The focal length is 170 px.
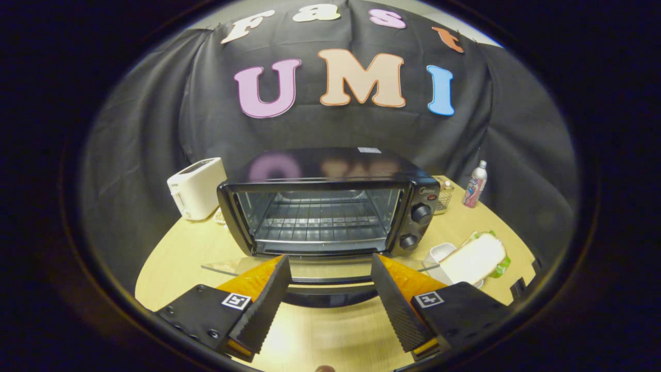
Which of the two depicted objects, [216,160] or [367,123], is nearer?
[216,160]

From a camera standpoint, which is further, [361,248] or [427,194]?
[361,248]

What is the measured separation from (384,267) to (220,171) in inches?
23.01

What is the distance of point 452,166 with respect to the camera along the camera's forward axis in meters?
0.726

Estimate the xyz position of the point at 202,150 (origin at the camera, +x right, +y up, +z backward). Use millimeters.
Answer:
(-643, 239, -616)

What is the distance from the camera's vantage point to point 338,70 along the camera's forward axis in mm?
479

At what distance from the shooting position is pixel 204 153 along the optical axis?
2.060ft

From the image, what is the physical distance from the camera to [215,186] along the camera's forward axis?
1.469ft

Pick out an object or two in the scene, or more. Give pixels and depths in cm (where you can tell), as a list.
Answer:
- toaster oven (331, 207): 40.0 cm
- bottle (475, 184): 42.5 cm
- tabletop (175, 258)
- white toaster (197, 187): 35.8 cm
- sandwich (474, 258)
- lowered door (319, 270)

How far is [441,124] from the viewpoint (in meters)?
0.615

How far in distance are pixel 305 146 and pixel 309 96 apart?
23.6cm

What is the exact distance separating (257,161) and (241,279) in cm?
25.2

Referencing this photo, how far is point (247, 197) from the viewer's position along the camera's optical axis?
245mm

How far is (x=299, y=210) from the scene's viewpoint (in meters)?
0.389

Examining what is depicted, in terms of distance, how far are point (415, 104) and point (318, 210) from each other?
0.641 m

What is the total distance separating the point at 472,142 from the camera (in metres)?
0.664

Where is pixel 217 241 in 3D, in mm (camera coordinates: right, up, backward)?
(-283, -135, -322)

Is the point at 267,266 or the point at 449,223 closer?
the point at 267,266
